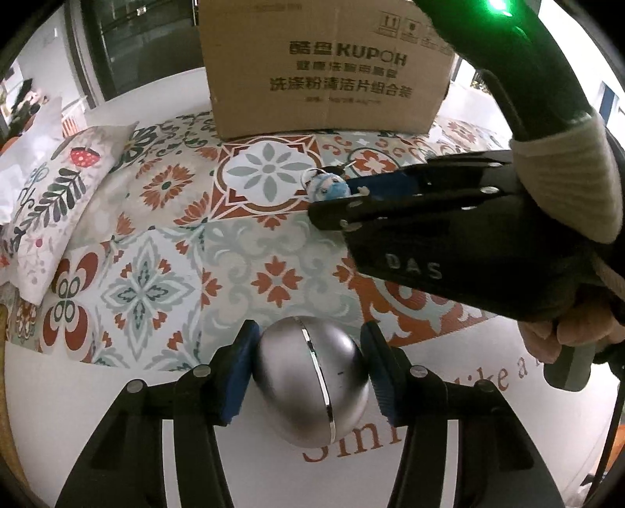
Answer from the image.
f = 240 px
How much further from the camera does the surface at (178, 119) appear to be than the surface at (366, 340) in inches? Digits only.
5.2
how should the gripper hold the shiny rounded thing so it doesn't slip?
Grip both sides evenly, gently
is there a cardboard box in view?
Yes, there's a brown cardboard box at the back of the table.
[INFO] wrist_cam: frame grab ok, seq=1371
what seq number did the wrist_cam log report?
The wrist_cam log reported seq 1371.
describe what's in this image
A black two-jaw gripper is closed around a rounded silver object over a table with a patterned tile-style covering, with another black gripper device held by a hand on the right and a cardboard box at the back.
